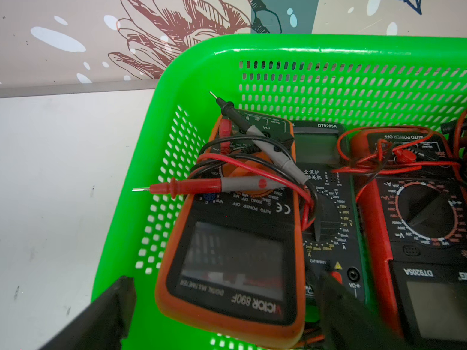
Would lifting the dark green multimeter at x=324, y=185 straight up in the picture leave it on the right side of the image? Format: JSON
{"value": "yes"}
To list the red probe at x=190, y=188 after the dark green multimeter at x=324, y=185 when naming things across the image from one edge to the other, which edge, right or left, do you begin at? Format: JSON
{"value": "right"}
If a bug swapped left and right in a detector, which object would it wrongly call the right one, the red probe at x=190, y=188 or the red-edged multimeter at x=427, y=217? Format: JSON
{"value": "the red probe"}
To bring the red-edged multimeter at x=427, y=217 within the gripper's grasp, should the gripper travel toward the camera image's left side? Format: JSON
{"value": "no"}
